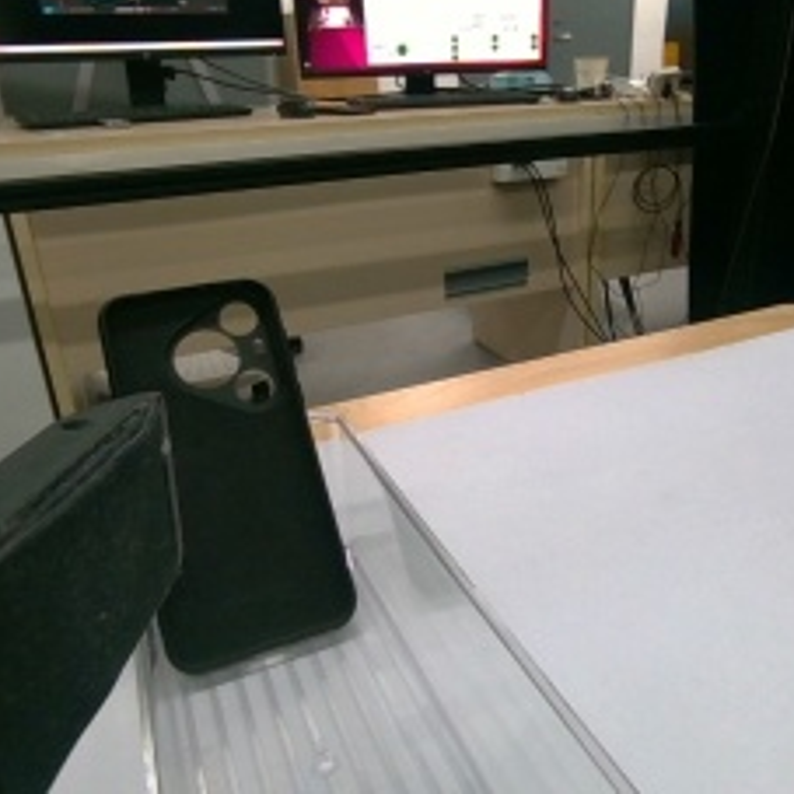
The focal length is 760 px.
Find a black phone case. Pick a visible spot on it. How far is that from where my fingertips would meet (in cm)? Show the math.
Where the fingertips would meet: at (521, 423), depth: about 11.4 cm
Black phone case: at (267, 592), depth: about 31.8 cm
Forward = object depth - fingertip depth = 31.8 - 11.4 = 20.4 cm
Right of the fingertips: about -8.9 cm
Down from the fingertips: about 8.5 cm
Total distance = sqrt(forward^2 + right^2 + down^2) = sqrt(20.4^2 + (-8.9)^2 + 8.5^2) = 23.8 cm
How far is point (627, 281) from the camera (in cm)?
198.1
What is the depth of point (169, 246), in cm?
140.2
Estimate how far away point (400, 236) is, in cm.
159.7
